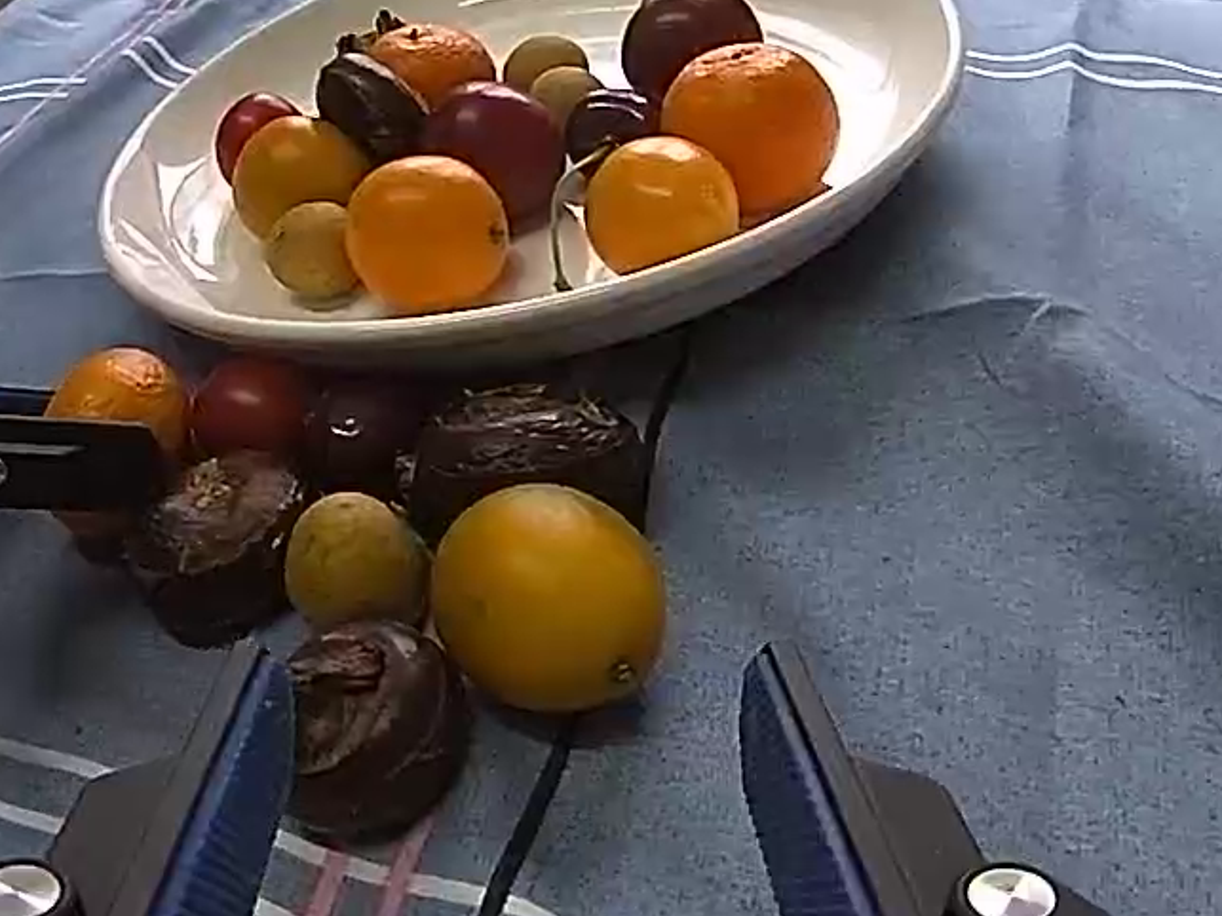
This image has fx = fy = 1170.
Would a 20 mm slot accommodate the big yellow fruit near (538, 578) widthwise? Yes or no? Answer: no
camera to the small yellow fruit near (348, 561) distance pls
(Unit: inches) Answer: 8.4 in
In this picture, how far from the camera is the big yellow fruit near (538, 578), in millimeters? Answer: 185 mm
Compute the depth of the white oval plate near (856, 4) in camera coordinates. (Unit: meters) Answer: 0.347 m
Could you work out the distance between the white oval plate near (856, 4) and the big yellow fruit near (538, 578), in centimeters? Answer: 24.4 cm
